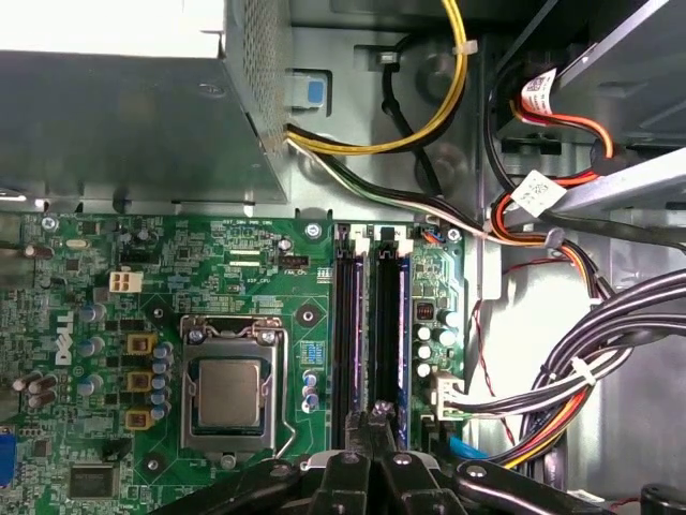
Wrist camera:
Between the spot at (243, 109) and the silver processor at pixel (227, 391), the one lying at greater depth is the silver processor at pixel (227, 391).
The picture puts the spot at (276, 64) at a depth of 158 mm.
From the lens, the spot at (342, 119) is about 232 mm away.
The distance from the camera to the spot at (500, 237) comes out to 207 mm.
